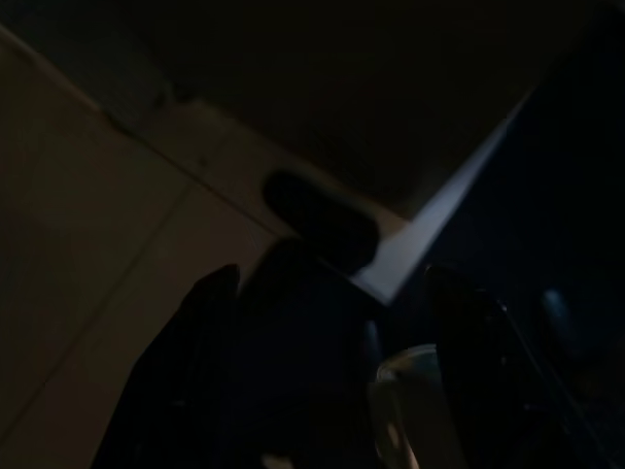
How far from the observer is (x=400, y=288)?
71.4 cm

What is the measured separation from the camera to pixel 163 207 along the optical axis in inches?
29.59

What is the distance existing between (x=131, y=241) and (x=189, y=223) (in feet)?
0.360

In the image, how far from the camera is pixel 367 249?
717 millimetres

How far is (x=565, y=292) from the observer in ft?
2.371

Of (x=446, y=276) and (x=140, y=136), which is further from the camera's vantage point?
(x=140, y=136)

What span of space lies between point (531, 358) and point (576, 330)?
0.767 metres

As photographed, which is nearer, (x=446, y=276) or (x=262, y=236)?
(x=446, y=276)

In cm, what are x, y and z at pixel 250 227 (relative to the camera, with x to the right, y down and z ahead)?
(-10.7, -1.2, 73.4)

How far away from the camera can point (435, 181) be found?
535 millimetres

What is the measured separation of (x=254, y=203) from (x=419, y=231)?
0.294 m

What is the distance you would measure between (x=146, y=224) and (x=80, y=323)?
0.662 feet

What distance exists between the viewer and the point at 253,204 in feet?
2.442

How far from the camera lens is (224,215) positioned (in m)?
0.741

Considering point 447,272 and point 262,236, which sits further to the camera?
point 262,236

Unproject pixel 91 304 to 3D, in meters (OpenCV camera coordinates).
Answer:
(-0.384, 0.122, 0.729)

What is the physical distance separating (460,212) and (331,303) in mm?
284

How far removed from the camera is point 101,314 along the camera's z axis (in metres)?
0.721

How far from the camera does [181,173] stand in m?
0.765

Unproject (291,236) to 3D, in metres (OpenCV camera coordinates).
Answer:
(-0.035, 0.004, 0.726)

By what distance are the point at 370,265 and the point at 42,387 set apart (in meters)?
0.589
